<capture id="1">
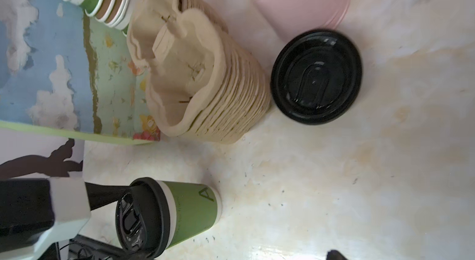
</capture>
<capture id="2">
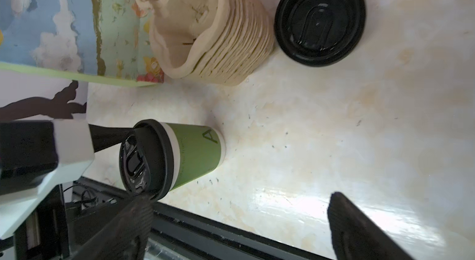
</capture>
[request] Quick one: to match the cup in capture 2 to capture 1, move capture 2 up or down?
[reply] Down.
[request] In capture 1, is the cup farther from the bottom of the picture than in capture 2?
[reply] No.
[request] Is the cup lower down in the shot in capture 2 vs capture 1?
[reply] No.
